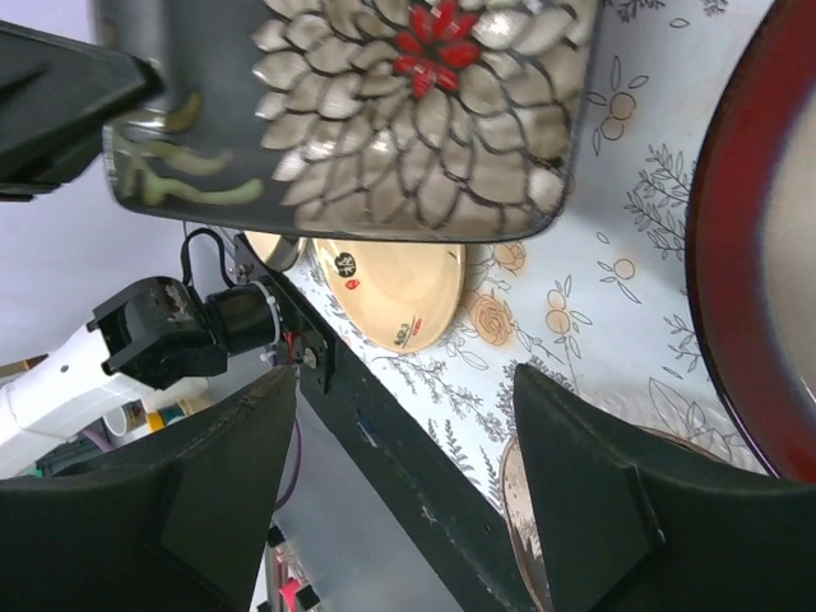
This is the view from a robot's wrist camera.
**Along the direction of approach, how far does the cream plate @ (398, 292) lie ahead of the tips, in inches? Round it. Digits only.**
5

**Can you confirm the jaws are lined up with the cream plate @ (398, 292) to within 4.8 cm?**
Nope.

